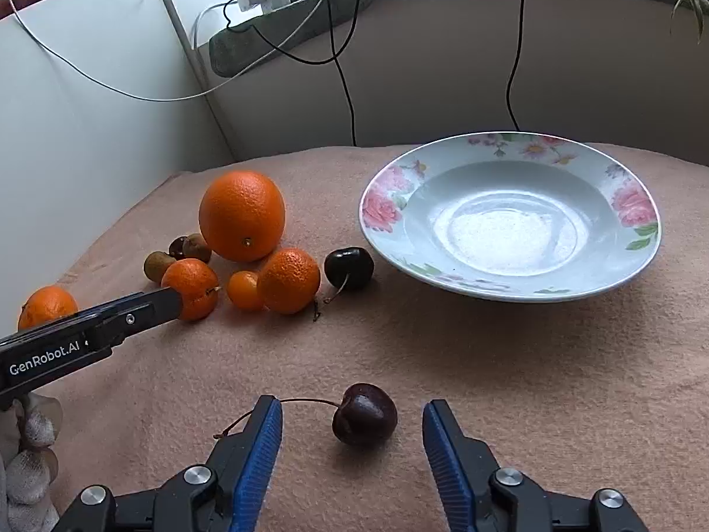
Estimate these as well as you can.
i wonder if the dark cherry @ [367, 414] is wider than 40 mm
Answer yes or no. Answer: No
Measure how far the dark cherry @ [367, 414] and the pink cloth @ [591, 414] are from each other. (in millimetres) Answer: 90 mm
